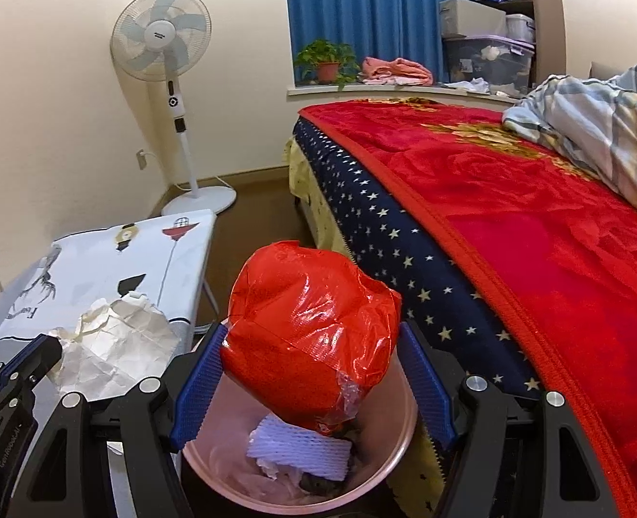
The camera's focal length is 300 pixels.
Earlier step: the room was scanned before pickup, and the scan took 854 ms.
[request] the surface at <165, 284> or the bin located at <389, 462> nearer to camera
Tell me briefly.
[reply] the bin located at <389, 462>
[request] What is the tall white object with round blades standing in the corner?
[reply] A standing fan
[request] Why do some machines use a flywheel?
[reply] A flywheel stores rotational energy and helps keep the machine's speed steady.
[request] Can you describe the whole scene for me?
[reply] This is a bedroom where a black gripper with blue pads holds a crumpled red plastic item over a pink bin. A bed with a red floral blanket is on the right, and a small table with crumpled white paper is on the left. In the background there is a standing fan, a blue curtain, and a ledge with a potted plant and storage boxes.
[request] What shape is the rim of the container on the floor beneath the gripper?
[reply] The rim is round.
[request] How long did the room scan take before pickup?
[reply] 854 ms
